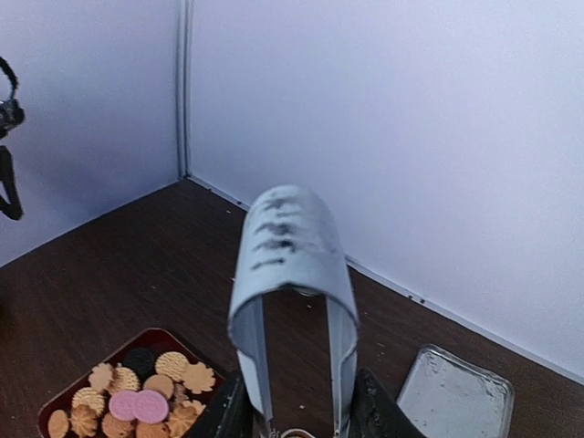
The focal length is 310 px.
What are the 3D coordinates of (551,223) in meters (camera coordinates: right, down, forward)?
(0.393, 0.009, 0.365)

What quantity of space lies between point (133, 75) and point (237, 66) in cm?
24.9

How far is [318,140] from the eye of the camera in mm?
565

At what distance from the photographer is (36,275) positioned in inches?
17.22

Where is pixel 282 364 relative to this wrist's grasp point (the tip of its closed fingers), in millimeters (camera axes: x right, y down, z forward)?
(-22, 153, 310)

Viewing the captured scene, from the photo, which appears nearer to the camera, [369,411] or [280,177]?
[369,411]

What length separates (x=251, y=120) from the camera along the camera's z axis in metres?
0.64

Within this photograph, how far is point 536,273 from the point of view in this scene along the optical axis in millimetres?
403

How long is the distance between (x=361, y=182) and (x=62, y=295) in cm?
57.4

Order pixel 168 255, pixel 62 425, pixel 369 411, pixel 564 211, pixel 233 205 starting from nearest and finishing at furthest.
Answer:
pixel 369 411
pixel 62 425
pixel 564 211
pixel 168 255
pixel 233 205

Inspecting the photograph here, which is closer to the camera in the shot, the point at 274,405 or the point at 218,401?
the point at 218,401

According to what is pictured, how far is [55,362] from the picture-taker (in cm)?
32.0

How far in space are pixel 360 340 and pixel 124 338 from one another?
1.190ft

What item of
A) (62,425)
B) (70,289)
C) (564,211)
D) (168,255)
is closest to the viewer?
(62,425)

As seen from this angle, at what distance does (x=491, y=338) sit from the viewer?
1.580 feet

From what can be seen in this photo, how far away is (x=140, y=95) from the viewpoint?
0.63 meters

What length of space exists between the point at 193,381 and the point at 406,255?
1.366 feet

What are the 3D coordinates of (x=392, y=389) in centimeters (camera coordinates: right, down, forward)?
(13.7, 24.6, 38.2)

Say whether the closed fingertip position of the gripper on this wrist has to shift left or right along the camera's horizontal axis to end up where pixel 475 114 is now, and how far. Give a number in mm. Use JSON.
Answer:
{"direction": "right", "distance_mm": 260}

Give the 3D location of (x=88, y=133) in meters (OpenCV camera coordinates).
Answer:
(-0.463, -0.185, 0.562)

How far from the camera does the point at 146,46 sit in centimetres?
58.3

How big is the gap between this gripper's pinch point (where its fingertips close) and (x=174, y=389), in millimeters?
326

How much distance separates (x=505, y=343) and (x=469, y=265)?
188 mm

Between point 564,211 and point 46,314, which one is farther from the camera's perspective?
point 46,314

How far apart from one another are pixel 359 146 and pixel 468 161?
18.9 cm

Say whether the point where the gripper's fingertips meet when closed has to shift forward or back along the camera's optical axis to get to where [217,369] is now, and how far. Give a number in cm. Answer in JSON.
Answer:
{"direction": "forward", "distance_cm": 28.9}

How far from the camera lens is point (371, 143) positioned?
505mm
